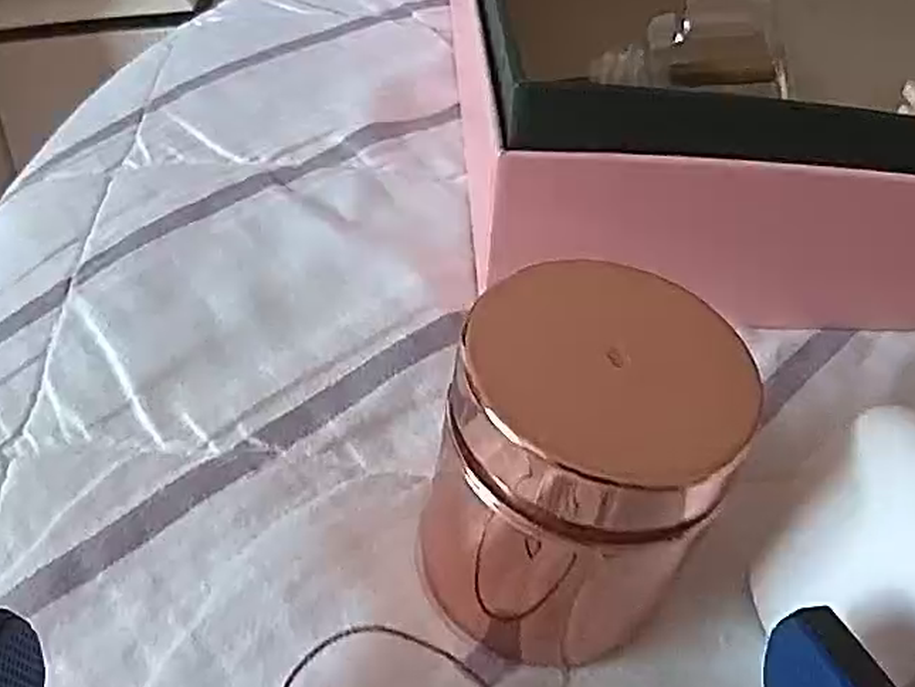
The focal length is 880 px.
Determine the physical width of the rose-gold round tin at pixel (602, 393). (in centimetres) 3.9 cm.
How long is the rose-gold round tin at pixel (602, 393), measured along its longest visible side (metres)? 0.064 m.
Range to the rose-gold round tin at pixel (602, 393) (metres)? 0.116 m.
